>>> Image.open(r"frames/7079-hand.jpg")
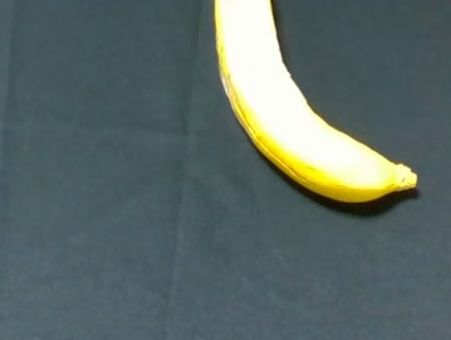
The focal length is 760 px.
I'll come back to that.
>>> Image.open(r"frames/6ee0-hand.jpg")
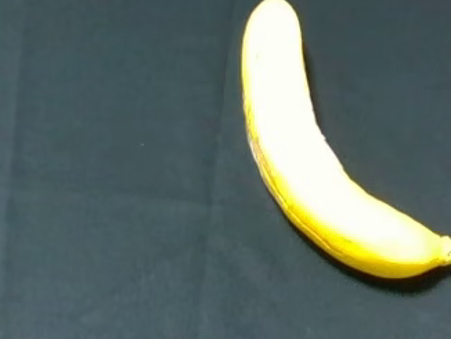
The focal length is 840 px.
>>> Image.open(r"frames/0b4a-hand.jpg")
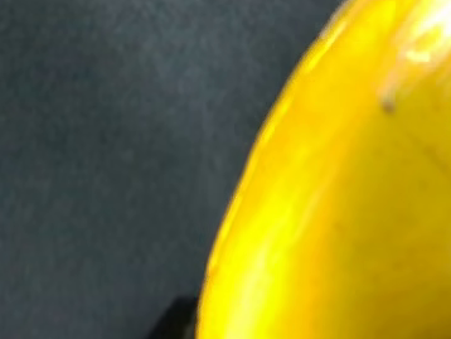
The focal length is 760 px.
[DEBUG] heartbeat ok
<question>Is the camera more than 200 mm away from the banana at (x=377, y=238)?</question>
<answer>No.</answer>
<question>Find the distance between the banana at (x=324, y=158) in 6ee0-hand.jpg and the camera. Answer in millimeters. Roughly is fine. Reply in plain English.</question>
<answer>Depth: 394 mm.</answer>
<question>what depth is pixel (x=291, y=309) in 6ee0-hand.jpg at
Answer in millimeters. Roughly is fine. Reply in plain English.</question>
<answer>Approximately 374 mm.</answer>
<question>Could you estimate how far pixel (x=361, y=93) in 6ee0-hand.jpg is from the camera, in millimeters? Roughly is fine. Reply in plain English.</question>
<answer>Around 450 mm.</answer>
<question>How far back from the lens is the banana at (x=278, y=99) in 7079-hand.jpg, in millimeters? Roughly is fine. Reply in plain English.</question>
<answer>The camera is 389 mm from the banana at (x=278, y=99) in 7079-hand.jpg.</answer>
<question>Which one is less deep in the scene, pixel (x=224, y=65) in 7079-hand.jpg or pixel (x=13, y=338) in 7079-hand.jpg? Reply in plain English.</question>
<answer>Pixel (x=13, y=338) in 7079-hand.jpg is closer.</answer>
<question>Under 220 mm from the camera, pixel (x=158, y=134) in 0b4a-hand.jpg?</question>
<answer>Yes.</answer>
